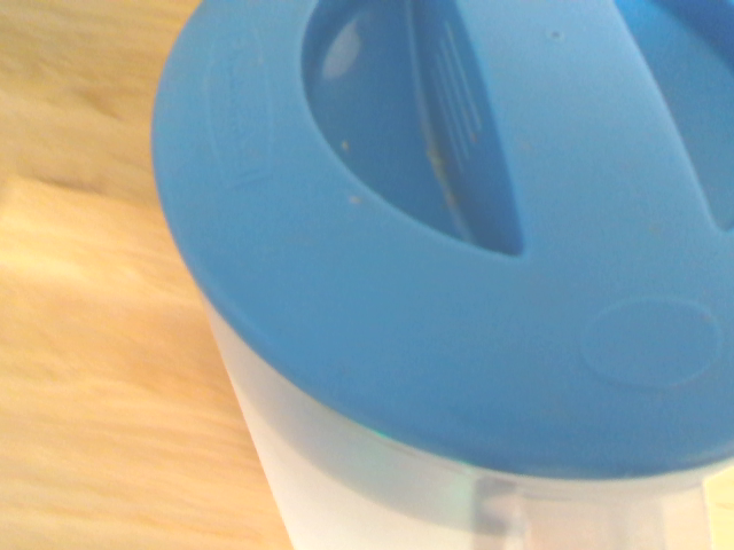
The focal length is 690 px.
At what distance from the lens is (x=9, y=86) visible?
1.375ft

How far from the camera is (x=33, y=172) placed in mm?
408
